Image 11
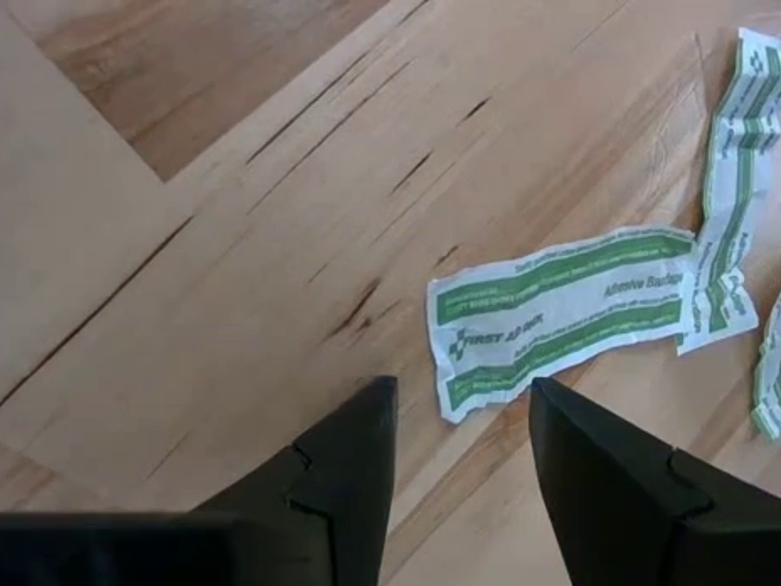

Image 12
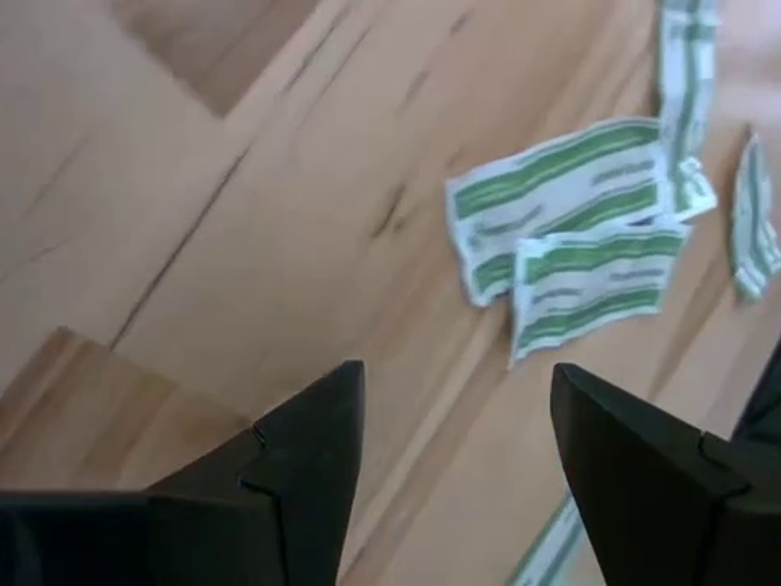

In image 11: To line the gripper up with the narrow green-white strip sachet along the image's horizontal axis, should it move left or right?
Right

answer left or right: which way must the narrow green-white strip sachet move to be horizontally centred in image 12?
Left

